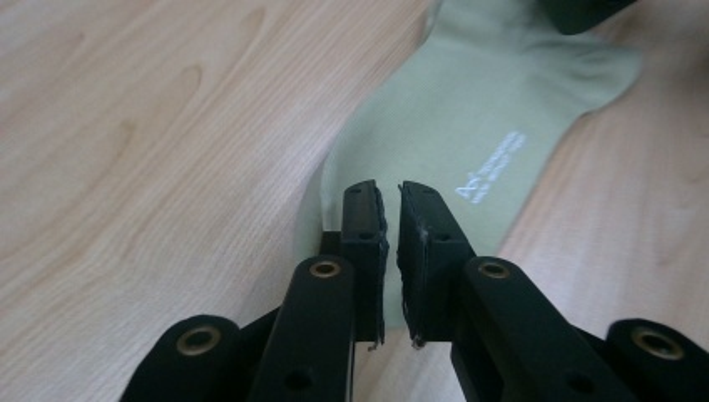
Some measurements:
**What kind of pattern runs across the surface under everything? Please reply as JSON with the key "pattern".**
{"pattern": "wood grain"}

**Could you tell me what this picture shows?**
A black two-fingered gripper is poised over a pale green sock with white printing, lying on a light wooden surface.

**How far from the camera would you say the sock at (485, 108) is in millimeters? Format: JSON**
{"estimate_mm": 170}

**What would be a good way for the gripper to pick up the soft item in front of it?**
Pinch a fold of the fabric between the two fingers and lift it gently.

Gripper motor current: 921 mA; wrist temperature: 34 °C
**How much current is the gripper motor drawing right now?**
The gripper motor is drawing 921 mA.

